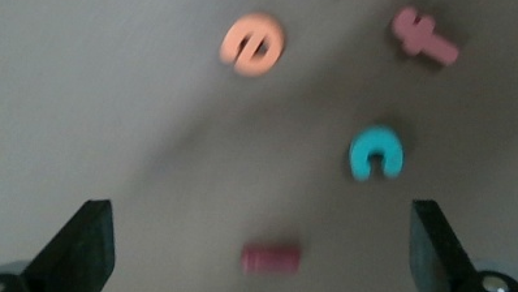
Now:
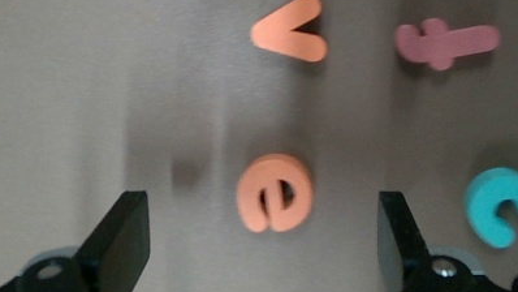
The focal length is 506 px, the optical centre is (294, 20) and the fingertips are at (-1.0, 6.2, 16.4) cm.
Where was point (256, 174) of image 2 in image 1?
[253, 23]
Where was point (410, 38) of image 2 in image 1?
[406, 19]
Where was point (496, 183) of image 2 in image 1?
[381, 136]
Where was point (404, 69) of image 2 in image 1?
[385, 35]
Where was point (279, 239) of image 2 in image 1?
[231, 76]
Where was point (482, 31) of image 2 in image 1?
[449, 49]
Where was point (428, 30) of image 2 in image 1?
[421, 23]
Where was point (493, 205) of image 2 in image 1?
[371, 149]
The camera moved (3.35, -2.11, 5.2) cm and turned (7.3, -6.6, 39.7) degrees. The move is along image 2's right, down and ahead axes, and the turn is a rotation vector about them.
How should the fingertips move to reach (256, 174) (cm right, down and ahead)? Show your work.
Same point in image 1: (253, 23)
Lens distortion: small
With the camera's turn undone = (253, 23) rotated by (-7.3, 6.6, -39.7) degrees = (340, 89)
Shift in y = 89 - 174 = -85 px
Pixels from centre = 89 - 20 = 69 px
Depth = (focal length × move down - pixels from centre × move ahead) / shift = (506 × (-2.11) - 69 × 5.2) / (-85) = (-1067.66 - 358.8) / (-85) = -1426.46 / (-85) = 16.8 cm
Right of the camera = (x - centre x) × depth / focal length = (256 - 294) × 16.8 / 506 = -1.3 cm
Down from the camera = (y - centre y) × depth / focal length = (174 - 20) × 16.8 / 506 = 5.1 cm
From the fingertips = (right, down, depth) - fingertips = (-1.3, 5.1, 16.8) - (-1.0, 6.2, 16.4) = (-0.3, -1.1, 0.4) cm
Is that point where the fingertips would close? maybe
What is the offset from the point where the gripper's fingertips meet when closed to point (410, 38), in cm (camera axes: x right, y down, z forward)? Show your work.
Same point in image 1: (406, 19)
Lens distortion: small
With the camera's turn undone = (406, 19) rotated by (-7.3, 6.6, -39.7) degrees = (458, -14)
Shift in y = -14 - 38 = -52 px
Pixels from centre = -14 - 20 = -34 px
Depth = (focal length × move down - pixels from centre × move ahead) / shift = (506 × (-2.11) - (-34) × 5.2) / (-52) = (-1067.66 - (-176.8)) / (-52) = -890.86 / (-52) = 17.1 cm
Right of the camera = (x - centre x) × depth / focal length = (410 - 294) × 17.1 / 506 = 3.9 cm
Down from the camera = (y - centre y) × depth / focal length = (38 - 20) × 17.1 / 506 = 0.6 cm
From the fingertips = (right, down, depth) - fingertips = (3.9, 0.6, 17.1) - (-1.0, 6.2, 16.4) = (4.9, -5.6, 0.7) cm
Is that point where the fingertips would close? no
